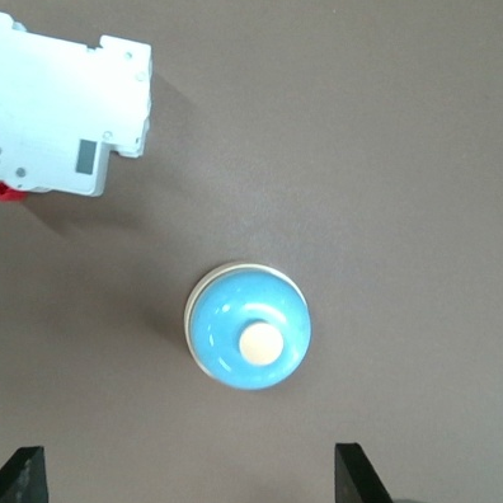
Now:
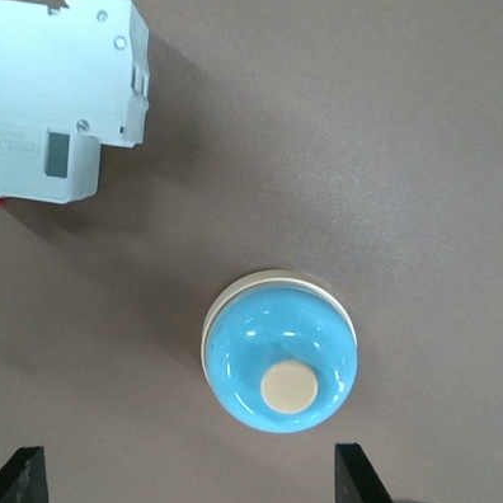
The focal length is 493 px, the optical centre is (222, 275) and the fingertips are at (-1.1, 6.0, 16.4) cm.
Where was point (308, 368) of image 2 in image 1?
[275, 330]
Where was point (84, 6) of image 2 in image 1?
[115, 48]
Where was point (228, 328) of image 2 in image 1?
[210, 301]
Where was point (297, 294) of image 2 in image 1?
[265, 275]
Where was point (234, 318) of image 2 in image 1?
[215, 294]
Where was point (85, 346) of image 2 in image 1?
[85, 325]
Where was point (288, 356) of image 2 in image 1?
[261, 320]
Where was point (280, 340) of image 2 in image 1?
[253, 309]
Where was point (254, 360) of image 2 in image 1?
[233, 325]
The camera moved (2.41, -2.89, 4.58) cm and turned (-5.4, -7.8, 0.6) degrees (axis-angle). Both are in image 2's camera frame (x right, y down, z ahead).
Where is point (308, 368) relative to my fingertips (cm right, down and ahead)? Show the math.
Same point in image 1: (275, 330)
Lens distortion: small
Corrected for the turn = (275, 330) rotated by (5.4, 7.8, -0.6) degrees = (344, 283)
Parallax in y = 283 − 368 = -85 px
Pixels from centre = 283 − 275 = 8 px
Depth = (focal length × move down − pixels from centre × move ahead) / parallax = (493 × (-2.89) − 8 × 4.58) / (-85) = (-1424.77 − 36.64) / (-85) = -1461.41 / (-85) = 17.2 cm
Right of the camera = (x − centre x) × depth / focal length = (308 − 222) × 17.2 / 493 = 3.0 cm
Down from the camera = (y − centre y) × depth / focal length = (368 − 275) × 17.2 / 493 = 3.2 cm
Offset = (right, down, depth) − fingertips = (3.0, 3.2, 17.2) − (-1.1, 6.0, 16.4) = (4.1, -2.8, 0.8) cm
Between the fingers? no
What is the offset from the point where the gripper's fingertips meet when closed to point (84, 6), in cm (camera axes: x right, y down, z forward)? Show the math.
Same point in image 1: (115, 48)
Lens distortion: small
Corrected for the turn = (115, 48) rotated by (5.4, 7.8, -0.6) degrees = (178, -5)
Parallax in x = 178 − 84 = 94 px
Pixels from centre = 178 − 222 = -44 px
Depth = (focal length × move right − pixels from centre × move ahead) / parallax = (493 × 2.41 − (-44) × 4.58) / 94 = (1188.13 − (-201.52)) / 94 = 1389.65 / 94 = 14.8 cm
Right of the camera = (x − centre x) × depth / focal length = (84 − 222) × 14.8 / 493 = -4.1 cm
Down from the camera = (y − centre y) × depth / focal length = (6 − 275) × 14.8 / 493 = -8.1 cm
Offset = (right, down, depth) − fingertips = (-4.1, -8.1, 14.8) − (-1.1, 6.0, 16.4) = (-3.0, -14.1, -1.6) cm
Between the fingers? no
